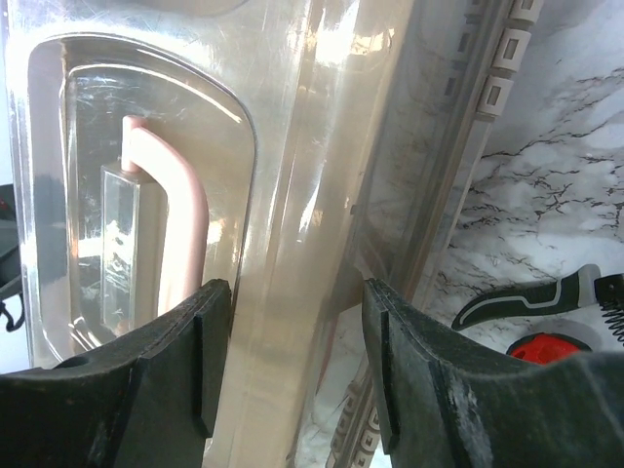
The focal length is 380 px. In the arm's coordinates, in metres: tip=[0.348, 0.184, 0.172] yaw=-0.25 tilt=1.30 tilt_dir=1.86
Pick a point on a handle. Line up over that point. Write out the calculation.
Handle: pixel (570, 292)
Going straight down, the gripper lands at: (299, 286)
Gap right in the picture ≈ 0.019 m
Gap up in the picture ≈ -0.007 m
Picture right, in the arm's axes = (cos(yaw), sin(yaw)) = (cos(-0.25), sin(-0.25)) = (0.969, -0.247)
Picture up, in the arm's axes = (-sin(yaw), cos(yaw)) = (0.247, 0.969)
Move = gap right × picture right + gap up × picture up = 0.019 × (0.969, -0.247) + (-0.007) × (0.247, 0.969) = (0.017, -0.011) m
Goal = tip + move = (0.348, 0.184) + (0.017, -0.011) = (0.365, 0.173) m
Length of the move = √(0.017² + (-0.011)²) = 0.02025 m
Lined up before moving (within 0.02 m)? 0.02025 ≥ 0.02, so no
